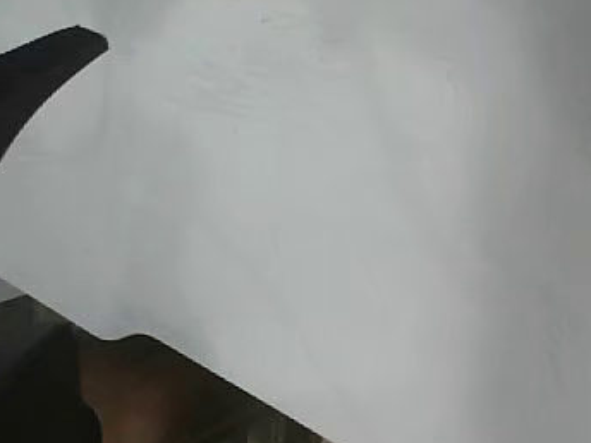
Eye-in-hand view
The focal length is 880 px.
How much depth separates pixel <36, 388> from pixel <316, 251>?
About 324 mm

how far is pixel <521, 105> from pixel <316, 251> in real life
About 133 mm

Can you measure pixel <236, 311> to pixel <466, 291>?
About 144 mm

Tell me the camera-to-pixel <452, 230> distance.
About 380 mm

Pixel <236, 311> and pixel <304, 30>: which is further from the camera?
Pixel <236, 311>

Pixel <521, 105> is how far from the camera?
About 347 mm

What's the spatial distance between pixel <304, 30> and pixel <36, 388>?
About 325 mm

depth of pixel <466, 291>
About 381 mm

